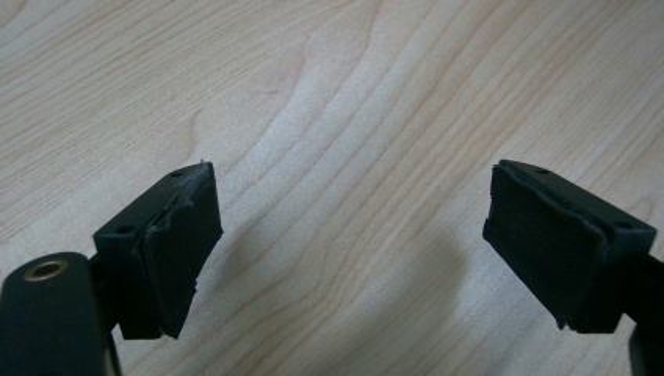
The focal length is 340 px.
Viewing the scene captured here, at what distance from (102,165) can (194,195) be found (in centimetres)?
6.0

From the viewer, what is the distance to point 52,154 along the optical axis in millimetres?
118

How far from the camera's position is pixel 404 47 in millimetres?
142

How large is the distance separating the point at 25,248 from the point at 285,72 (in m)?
0.106

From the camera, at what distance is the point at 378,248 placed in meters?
0.113

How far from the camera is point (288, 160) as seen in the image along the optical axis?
4.83 inches

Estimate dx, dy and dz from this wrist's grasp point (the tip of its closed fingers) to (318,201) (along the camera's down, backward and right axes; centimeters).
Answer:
(0.3, -0.6, -1.5)

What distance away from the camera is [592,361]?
0.104m

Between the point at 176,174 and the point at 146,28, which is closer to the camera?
the point at 176,174

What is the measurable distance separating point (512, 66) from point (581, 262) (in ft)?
0.338

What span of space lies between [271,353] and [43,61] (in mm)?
139

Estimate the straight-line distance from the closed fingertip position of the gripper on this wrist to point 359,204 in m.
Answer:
0.008

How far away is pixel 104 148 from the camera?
0.120 meters

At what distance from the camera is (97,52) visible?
0.134 m

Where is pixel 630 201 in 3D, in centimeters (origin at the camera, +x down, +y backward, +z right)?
(0.5, -12.3, 10.9)

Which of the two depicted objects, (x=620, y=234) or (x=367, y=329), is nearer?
(x=620, y=234)

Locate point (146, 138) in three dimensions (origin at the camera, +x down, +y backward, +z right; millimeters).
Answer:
(-18, -122, -67)

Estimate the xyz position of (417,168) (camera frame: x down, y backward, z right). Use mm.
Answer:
(-7, -124, 31)

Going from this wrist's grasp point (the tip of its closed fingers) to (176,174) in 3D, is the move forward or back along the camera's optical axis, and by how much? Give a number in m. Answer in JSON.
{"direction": "back", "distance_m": 0.025}

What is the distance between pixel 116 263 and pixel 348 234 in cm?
6.9

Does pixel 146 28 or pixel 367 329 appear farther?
pixel 146 28

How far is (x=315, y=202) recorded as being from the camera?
11.8 cm

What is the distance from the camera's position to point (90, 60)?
132 millimetres

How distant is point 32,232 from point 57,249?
0.035ft

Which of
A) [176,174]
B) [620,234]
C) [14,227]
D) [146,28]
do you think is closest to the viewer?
[620,234]

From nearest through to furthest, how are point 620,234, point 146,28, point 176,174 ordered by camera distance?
point 620,234 < point 176,174 < point 146,28

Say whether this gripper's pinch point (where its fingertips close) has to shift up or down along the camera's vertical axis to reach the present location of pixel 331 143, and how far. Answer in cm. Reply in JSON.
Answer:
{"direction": "up", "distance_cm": 1.9}
